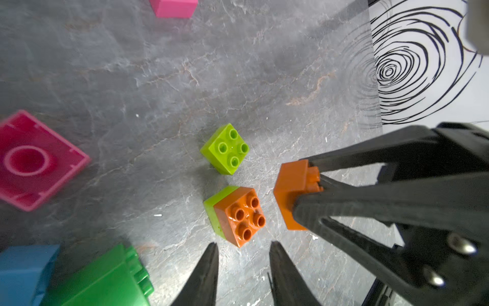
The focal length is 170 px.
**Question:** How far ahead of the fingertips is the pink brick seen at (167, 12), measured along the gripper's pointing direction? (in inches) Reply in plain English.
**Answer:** Measured along the approach axis, the fingertips are short of the pink brick seen at (167, 12) by 4.3 in.

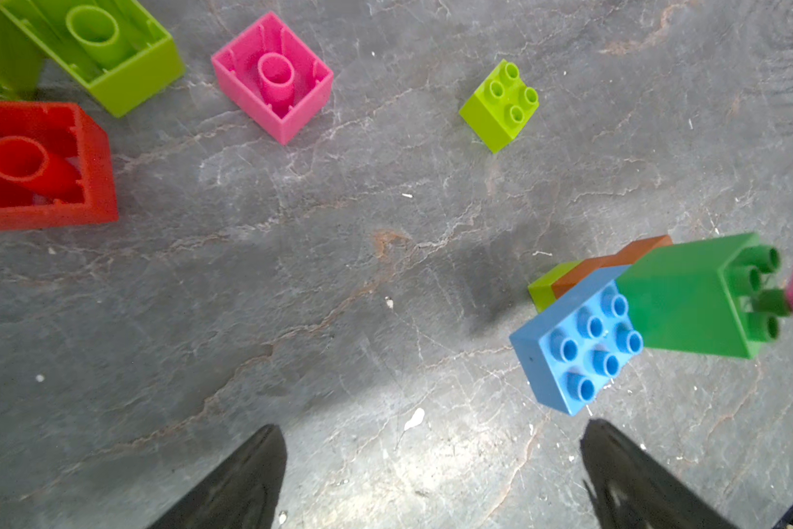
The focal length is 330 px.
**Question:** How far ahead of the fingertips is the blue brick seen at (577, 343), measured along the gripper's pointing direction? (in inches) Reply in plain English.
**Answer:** Measured along the approach axis, the fingertips are short of the blue brick seen at (577, 343) by 1.4 in.

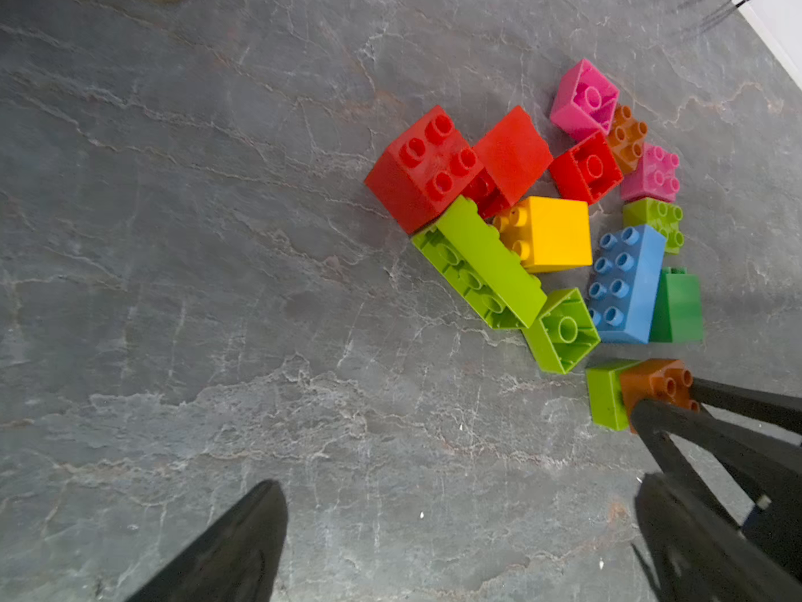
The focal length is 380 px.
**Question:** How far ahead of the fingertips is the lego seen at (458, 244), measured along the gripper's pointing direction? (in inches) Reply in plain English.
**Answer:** Measured along the approach axis, the fingertips are short of the lego seen at (458, 244) by 3.6 in.

